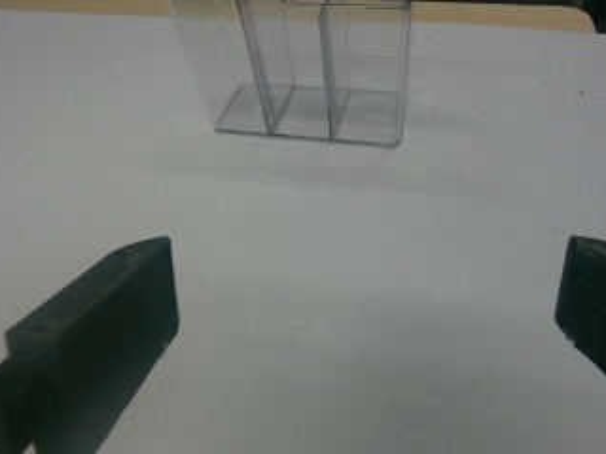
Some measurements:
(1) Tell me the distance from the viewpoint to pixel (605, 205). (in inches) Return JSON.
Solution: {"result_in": 8.2}
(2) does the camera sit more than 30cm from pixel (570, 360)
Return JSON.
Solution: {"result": false}
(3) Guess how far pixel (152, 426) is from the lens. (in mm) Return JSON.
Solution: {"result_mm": 168}
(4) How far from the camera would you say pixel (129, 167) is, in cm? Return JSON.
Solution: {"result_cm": 27.4}
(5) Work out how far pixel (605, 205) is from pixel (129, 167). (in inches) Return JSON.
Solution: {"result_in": 11.1}
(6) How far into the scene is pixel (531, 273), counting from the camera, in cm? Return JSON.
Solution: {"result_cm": 18.9}
